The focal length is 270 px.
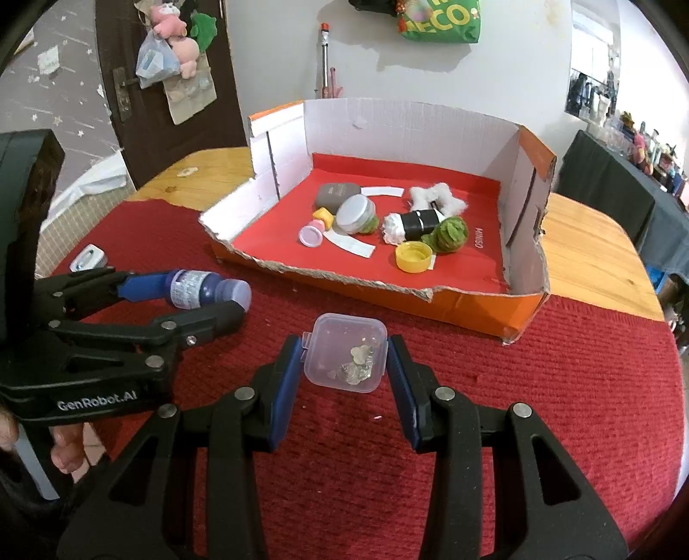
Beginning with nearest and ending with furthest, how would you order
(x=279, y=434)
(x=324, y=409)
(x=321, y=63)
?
(x=279, y=434)
(x=324, y=409)
(x=321, y=63)

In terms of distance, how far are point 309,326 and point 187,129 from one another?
1397 millimetres

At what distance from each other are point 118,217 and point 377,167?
1.569 ft

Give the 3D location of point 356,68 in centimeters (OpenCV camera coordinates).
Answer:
(6.8, -97.4, 97.6)

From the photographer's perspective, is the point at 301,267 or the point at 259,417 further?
the point at 301,267

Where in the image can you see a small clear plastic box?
(347, 351)

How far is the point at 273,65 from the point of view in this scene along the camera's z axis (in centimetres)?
106.9

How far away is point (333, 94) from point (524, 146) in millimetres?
1162

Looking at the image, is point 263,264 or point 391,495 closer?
point 391,495

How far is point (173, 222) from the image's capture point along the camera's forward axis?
31.2 cm

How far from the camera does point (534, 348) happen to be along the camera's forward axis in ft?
0.509

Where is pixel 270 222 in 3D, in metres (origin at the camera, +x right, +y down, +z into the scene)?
(-0.077, -0.057, 0.276)

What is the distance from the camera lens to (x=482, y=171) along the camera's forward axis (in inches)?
10.57

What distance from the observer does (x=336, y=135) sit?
1.038ft

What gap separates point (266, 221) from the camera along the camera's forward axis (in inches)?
10.94

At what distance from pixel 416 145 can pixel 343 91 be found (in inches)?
43.18

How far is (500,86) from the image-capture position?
78.1 centimetres

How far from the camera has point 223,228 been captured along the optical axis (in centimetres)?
24.1

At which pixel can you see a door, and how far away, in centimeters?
[142,108], 74.6 centimeters
